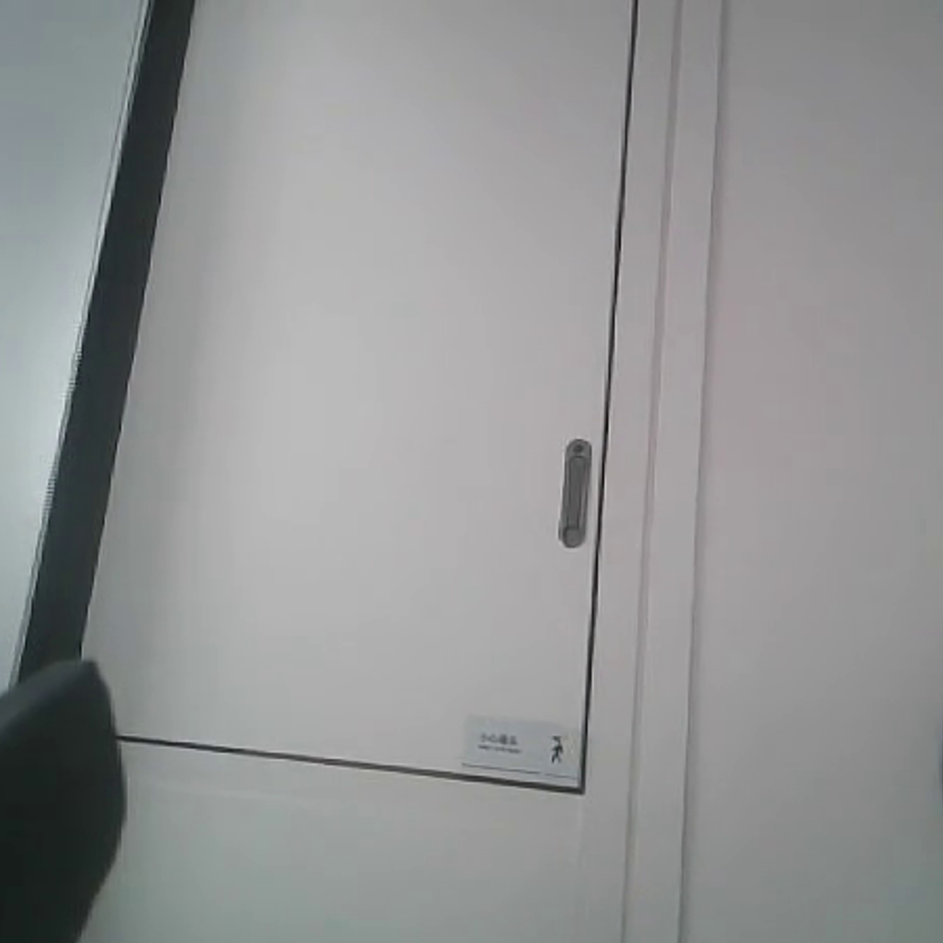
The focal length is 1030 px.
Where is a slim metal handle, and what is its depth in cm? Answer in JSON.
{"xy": [571, 494], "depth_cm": 134.0}
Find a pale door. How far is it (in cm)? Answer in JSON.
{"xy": [377, 314], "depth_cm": 147.3}
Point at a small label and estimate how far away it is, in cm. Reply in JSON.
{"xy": [519, 741], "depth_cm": 126.7}
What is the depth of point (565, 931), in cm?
119.8
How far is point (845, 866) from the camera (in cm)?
114.9
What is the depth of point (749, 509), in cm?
127.8
